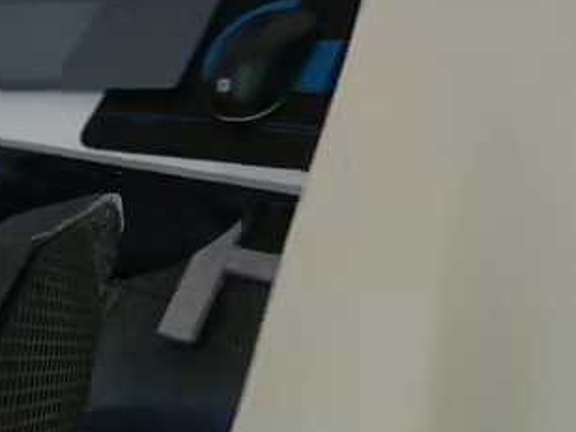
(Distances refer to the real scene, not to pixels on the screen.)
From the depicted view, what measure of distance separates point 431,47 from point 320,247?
10.4 centimetres

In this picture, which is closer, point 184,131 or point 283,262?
point 283,262

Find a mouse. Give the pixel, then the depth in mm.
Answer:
[260,58], 495 mm

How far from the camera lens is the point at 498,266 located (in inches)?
9.33

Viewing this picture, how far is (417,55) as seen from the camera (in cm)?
30.5

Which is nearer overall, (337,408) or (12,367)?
(12,367)

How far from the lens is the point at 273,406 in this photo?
235 mm

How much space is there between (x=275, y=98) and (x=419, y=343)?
29.9cm

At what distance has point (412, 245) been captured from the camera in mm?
251

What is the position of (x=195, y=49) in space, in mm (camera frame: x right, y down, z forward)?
(-73, -130, 564)

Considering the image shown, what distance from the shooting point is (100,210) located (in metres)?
0.098

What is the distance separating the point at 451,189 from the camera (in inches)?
10.23

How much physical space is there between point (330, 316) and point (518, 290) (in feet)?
0.198

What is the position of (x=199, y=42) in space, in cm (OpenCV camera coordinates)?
(-7.0, -13.6, 56.8)

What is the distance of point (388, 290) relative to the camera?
244mm

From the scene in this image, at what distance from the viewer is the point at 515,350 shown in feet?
0.722

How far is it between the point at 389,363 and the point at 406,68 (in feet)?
0.425

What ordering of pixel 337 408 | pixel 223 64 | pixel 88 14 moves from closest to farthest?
1. pixel 337 408
2. pixel 223 64
3. pixel 88 14
